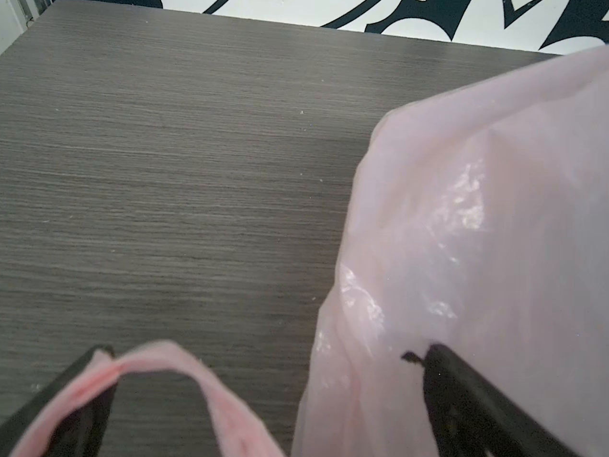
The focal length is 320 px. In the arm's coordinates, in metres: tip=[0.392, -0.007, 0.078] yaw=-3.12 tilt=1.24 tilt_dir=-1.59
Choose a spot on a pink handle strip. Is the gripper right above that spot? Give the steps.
Pink handle strip: at (162, 355)
Spot straight below the gripper: (246, 415)
Offset right in the image ~ -0.040 m
Offset up in the image ~ 0.021 m
Image right, in the arm's axes = (cos(yaw), sin(yaw)) = (cos(-3.12), sin(-3.12)) = (-1.000, -0.022)
Image up, in the arm's axes = (-sin(yaw), cos(yaw)) = (0.022, -1.000)
Move = offset right * image right + offset up * image up = -0.040 * (-1.000, -0.022) + 0.021 * (0.022, -1.000) = (0.040, -0.020) m
Goal = tip + move = (0.392, -0.007) + (0.040, -0.020) = (0.432, -0.027) m
Length of the move = sqrt(0.040**2 + (-0.020)**2) = 0.045 m
Lined up (within 0.02 m)? 0.045 >= 0.02, so no
